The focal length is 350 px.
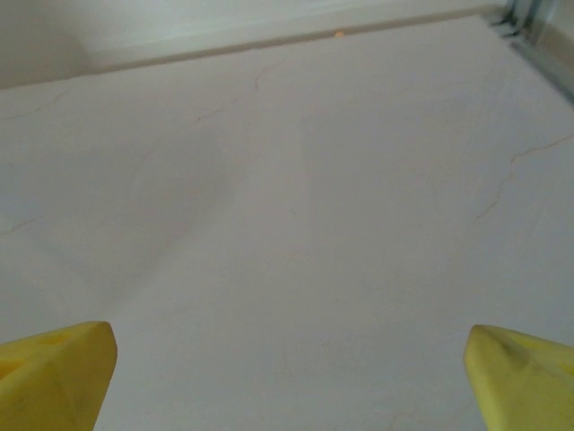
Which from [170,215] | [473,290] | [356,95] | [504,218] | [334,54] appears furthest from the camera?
[334,54]

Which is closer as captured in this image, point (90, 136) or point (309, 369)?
point (309, 369)

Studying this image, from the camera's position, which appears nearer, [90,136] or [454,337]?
[454,337]

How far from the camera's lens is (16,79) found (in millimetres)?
420

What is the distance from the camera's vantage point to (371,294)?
18.8 centimetres

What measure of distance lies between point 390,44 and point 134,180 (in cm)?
28.5

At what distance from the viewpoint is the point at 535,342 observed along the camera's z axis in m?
0.08

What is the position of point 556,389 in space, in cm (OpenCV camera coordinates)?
(5.0, 3.2, 6.4)

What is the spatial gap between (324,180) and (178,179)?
109 millimetres

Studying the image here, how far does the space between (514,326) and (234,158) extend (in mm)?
207

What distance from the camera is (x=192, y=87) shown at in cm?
35.1

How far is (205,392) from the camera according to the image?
0.17 metres

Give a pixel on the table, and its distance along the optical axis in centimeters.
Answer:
(287, 180), 25.1 centimeters

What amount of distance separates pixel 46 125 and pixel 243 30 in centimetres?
23.0

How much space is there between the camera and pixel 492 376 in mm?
83

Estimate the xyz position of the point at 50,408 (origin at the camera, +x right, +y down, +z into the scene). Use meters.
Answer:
(-0.048, 0.040, 0.071)

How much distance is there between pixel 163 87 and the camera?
14.06 inches

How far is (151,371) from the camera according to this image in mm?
176
